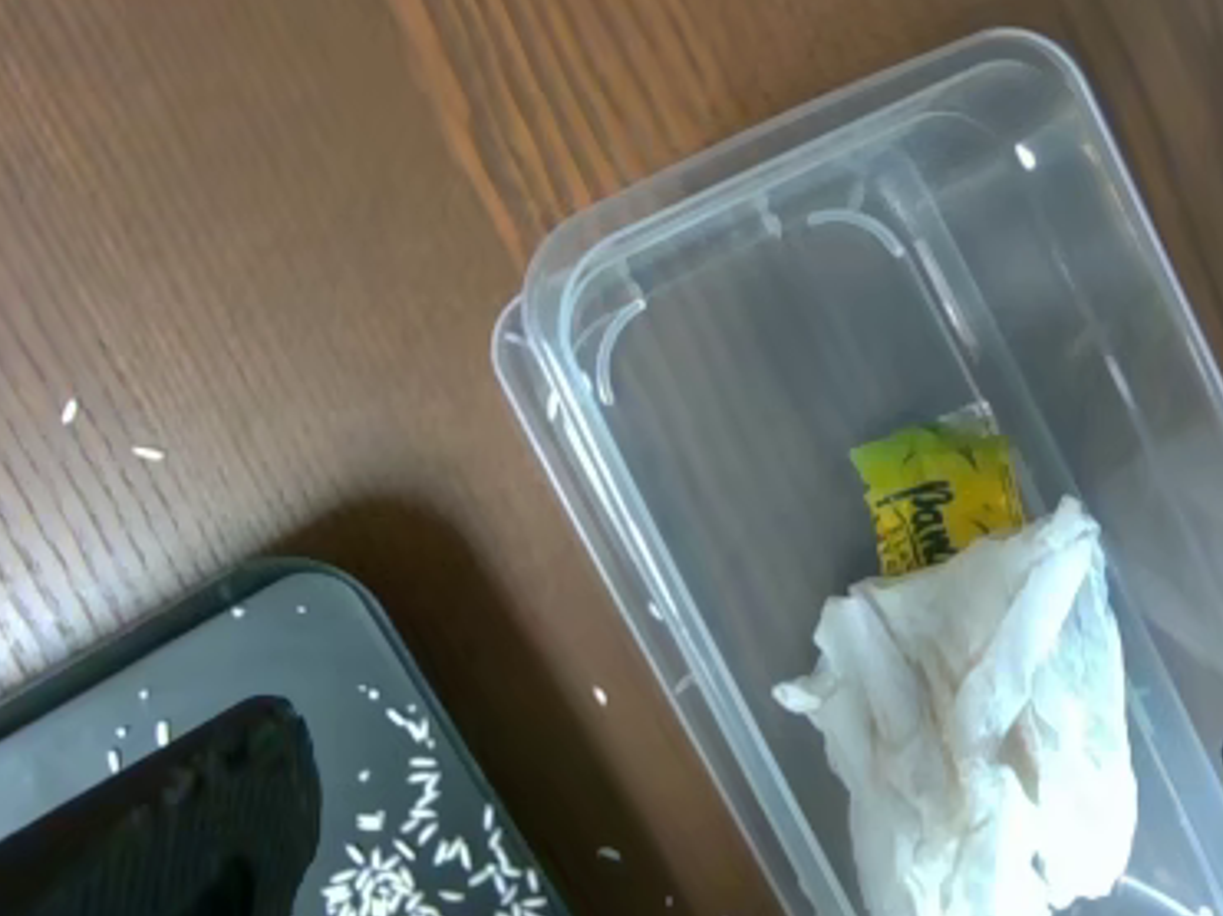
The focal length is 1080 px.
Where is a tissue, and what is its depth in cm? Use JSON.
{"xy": [960, 696], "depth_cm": 29.7}
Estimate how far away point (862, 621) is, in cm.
29.6
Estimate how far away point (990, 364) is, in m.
0.345
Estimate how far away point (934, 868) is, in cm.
30.4
